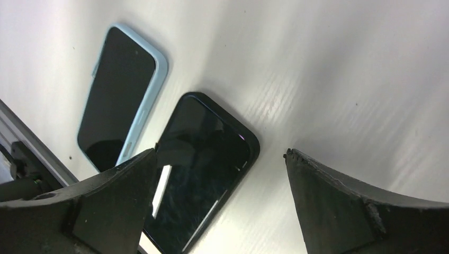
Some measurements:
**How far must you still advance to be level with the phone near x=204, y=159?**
Roughly 12 mm.

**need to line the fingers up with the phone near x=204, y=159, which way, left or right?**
Left.

